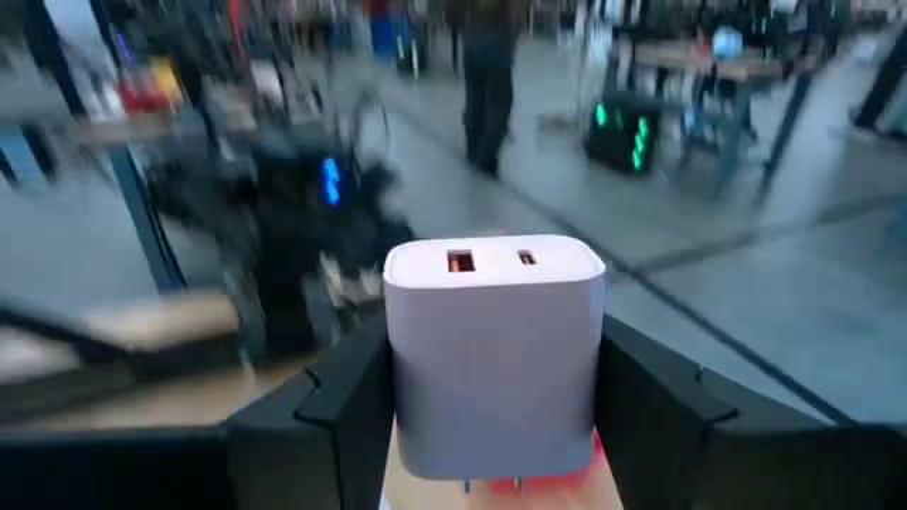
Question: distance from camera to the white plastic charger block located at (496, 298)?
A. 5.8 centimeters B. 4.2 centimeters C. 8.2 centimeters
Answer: C.

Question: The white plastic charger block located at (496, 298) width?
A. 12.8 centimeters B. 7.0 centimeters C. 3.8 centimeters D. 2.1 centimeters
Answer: C.

